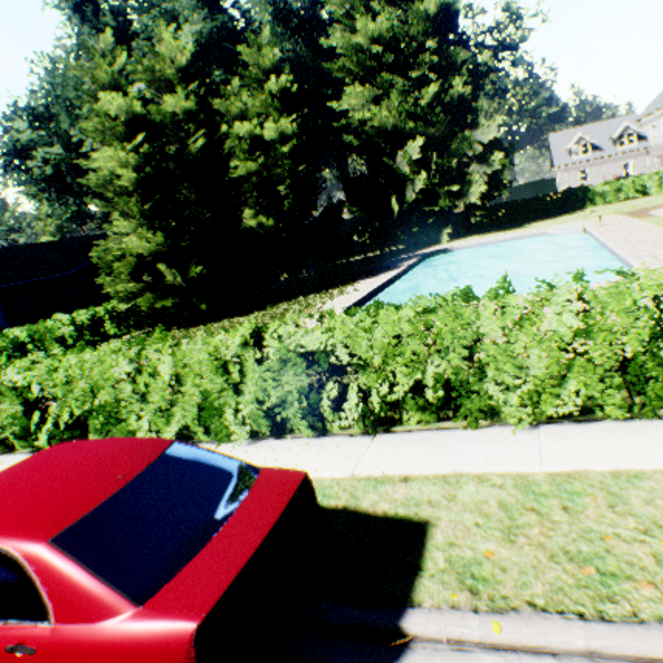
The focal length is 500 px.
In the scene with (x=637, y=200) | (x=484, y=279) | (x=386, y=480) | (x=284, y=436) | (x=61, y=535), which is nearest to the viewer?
(x=61, y=535)

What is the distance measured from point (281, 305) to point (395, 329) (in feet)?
54.3

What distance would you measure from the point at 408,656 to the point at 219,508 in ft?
5.73

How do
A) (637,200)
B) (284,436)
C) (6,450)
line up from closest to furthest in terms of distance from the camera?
(284,436), (6,450), (637,200)

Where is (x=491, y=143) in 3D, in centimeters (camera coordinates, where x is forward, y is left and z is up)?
(3658, -1245, 1456)

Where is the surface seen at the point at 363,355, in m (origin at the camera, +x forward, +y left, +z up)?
(6.91, -0.47, -0.32)

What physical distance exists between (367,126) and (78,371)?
33470mm

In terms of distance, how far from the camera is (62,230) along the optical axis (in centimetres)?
8286

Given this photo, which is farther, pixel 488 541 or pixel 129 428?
pixel 129 428

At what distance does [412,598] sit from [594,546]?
1569mm

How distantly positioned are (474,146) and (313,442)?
112ft

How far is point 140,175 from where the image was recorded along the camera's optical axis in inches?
845

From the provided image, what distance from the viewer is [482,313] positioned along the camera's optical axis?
6199mm

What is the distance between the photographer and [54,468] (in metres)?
4.30

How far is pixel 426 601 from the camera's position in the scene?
3.97m

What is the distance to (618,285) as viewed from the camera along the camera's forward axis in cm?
552

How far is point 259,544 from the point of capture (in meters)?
3.44

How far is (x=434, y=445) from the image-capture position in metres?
6.42

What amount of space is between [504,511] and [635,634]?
5.27 feet

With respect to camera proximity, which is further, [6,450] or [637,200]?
[637,200]

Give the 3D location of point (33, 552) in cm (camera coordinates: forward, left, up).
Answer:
(341, 188, -139)

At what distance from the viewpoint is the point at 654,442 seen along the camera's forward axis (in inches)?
206

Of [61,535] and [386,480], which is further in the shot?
[386,480]
